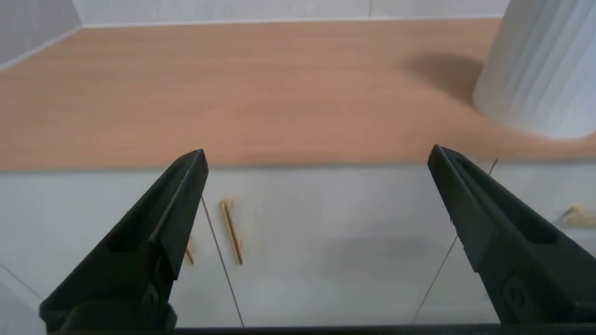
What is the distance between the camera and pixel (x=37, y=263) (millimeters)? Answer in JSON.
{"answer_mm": 492}
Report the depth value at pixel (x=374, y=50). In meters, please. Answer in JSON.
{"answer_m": 0.642}
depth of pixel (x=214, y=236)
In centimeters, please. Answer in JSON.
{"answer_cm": 46.5}
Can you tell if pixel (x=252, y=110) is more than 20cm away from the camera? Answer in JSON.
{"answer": true}
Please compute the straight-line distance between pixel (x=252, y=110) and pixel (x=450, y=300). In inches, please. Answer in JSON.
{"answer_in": 24.1}
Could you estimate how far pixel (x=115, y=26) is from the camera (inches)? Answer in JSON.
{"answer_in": 31.9}
